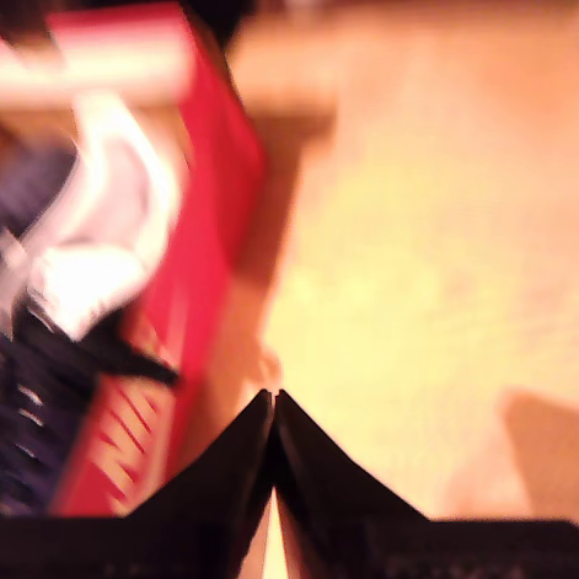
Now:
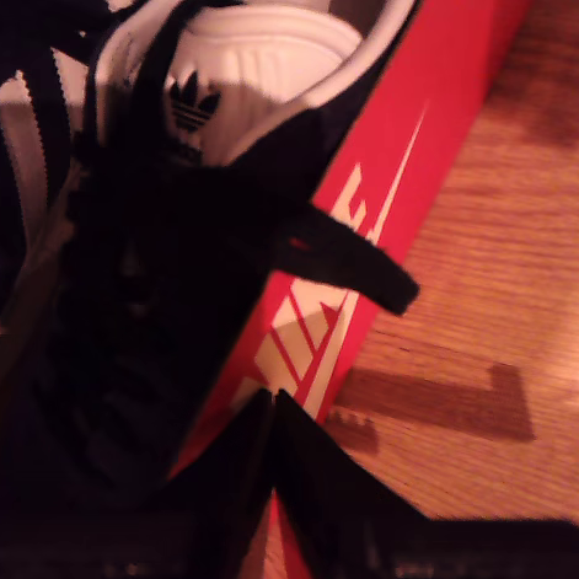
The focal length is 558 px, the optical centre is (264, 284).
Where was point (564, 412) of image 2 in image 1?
hidden
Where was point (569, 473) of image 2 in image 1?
hidden
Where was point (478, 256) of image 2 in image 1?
[242, 362]
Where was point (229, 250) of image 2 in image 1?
[71, 372]
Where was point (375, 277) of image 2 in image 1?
[150, 374]
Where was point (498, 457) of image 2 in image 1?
hidden
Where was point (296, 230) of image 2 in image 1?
[102, 356]
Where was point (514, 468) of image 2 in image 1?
hidden
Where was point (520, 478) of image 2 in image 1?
hidden
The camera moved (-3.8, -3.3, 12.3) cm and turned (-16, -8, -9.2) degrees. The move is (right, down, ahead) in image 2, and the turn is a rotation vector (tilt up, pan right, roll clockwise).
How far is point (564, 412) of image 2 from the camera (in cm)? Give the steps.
Match in image 1: hidden, so can't triangulate
Depth ~ 16.0 cm
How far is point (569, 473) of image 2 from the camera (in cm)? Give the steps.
Match in image 1: hidden, so can't triangulate
Depth ~ 15.5 cm
